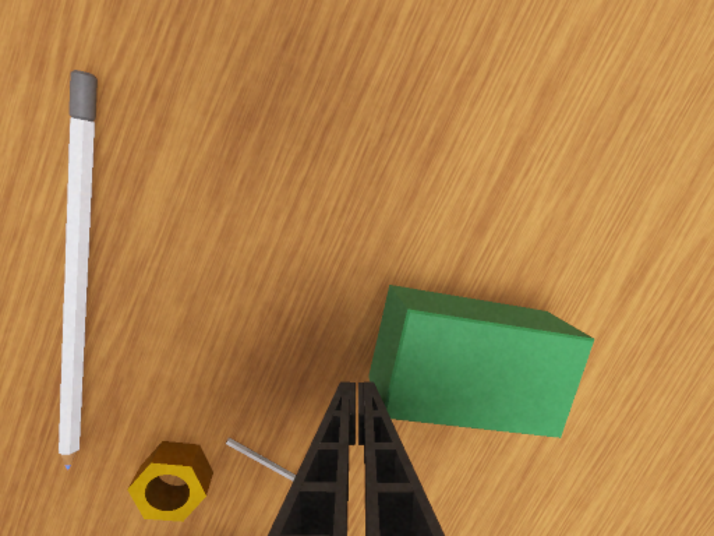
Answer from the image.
estimated depth of the pencil located at x=77, y=257	143mm
camera-nearest of the nut located at x=166, y=494 and the block located at x=477, y=363	the block
greater camera distance (point x=214, y=76, point x=315, y=376)	point x=315, y=376
point x=41, y=292 observed depth	151mm
closer: point x=154, y=53 or point x=557, y=103	point x=154, y=53
